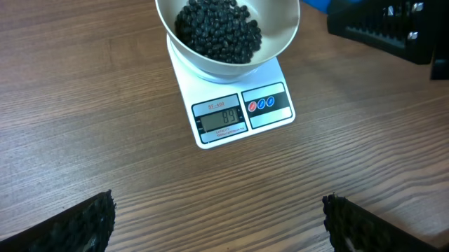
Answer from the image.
<question>In the approach direction, what's the distance between the fingertips and the display seen at (224, 118)? Reply in plain English.</question>
<answer>Ignoring sideways offset, the display seen at (224, 118) is ahead of the fingertips along the gripper's axis by 0.215m.</answer>
